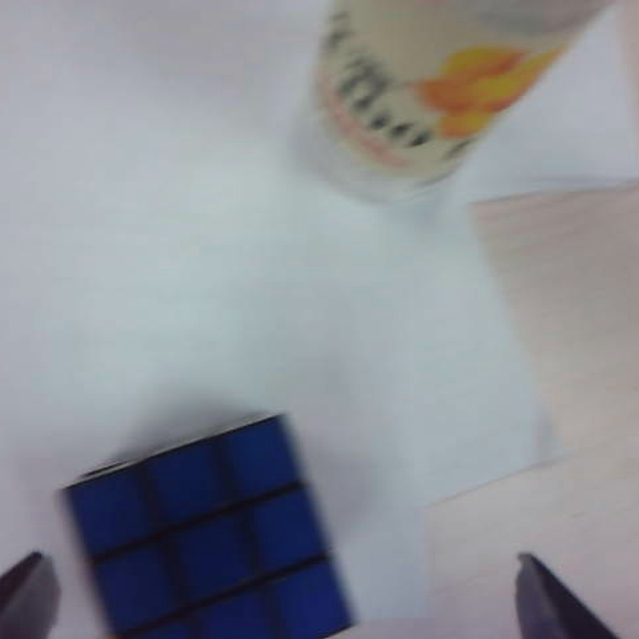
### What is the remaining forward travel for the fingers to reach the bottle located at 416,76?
3.8 in

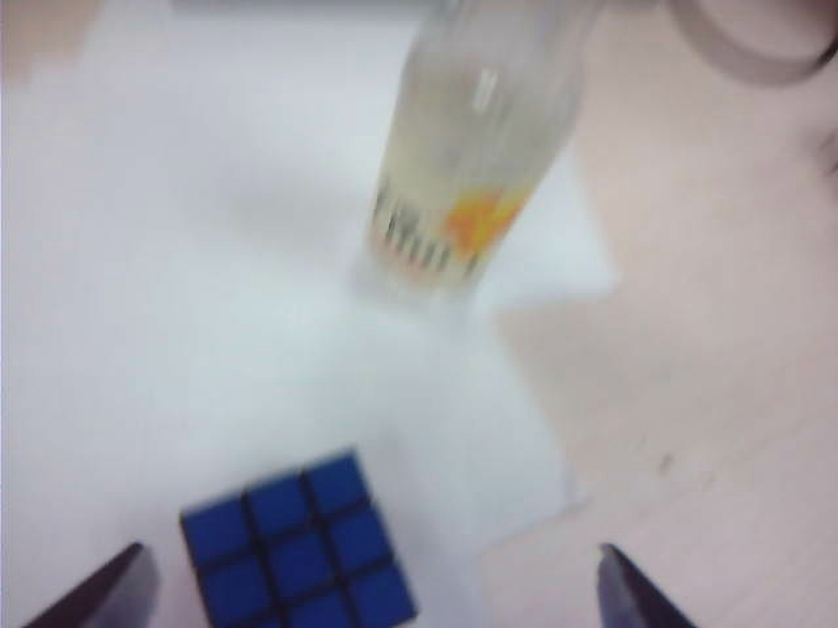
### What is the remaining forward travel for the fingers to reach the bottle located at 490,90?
5.0 in

